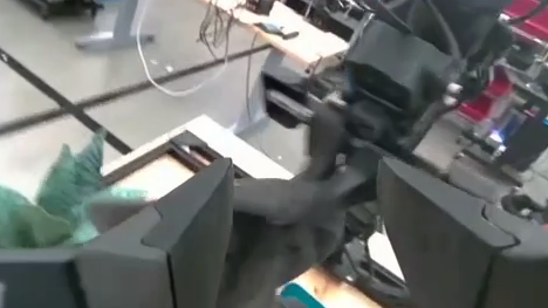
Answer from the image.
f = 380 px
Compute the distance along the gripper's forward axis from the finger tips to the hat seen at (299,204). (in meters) 0.103 metres
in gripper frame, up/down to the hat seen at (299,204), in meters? Down: 0.078 metres
